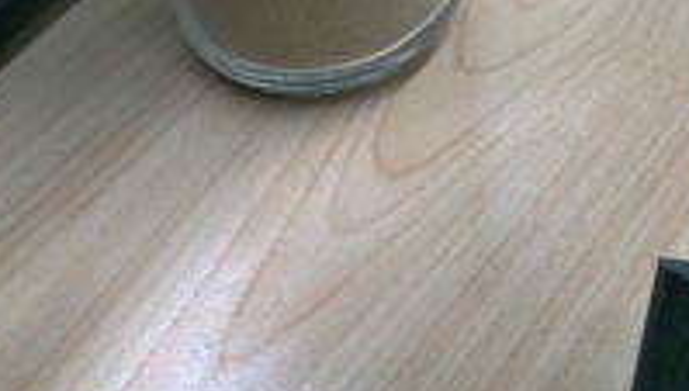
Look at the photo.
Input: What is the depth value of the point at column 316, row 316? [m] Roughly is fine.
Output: 0.13 metres.
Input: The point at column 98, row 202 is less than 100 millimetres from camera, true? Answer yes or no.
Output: No.
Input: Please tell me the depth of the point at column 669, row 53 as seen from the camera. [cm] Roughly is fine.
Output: 15 centimetres.
